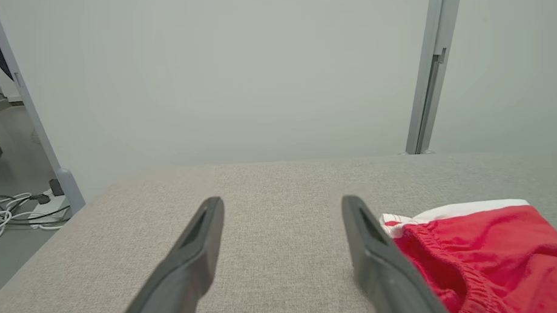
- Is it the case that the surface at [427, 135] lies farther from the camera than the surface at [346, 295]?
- yes
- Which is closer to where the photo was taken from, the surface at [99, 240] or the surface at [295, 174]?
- the surface at [99, 240]
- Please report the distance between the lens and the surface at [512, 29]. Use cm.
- 67.6 centimeters
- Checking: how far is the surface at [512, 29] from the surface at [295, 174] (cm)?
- 65.5 centimeters
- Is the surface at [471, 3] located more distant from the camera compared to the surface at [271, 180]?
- yes
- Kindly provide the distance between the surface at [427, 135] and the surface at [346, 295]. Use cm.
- 67.4 centimeters
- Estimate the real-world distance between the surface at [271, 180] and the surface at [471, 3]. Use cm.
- 62.7 centimeters
